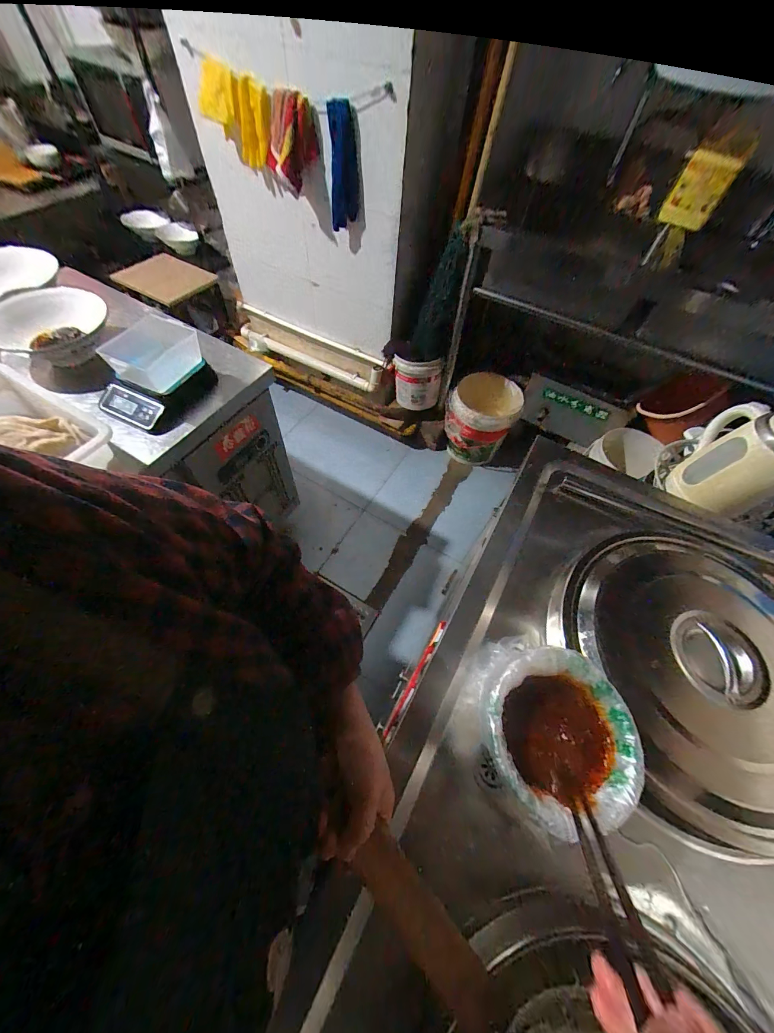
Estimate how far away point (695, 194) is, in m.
1.040
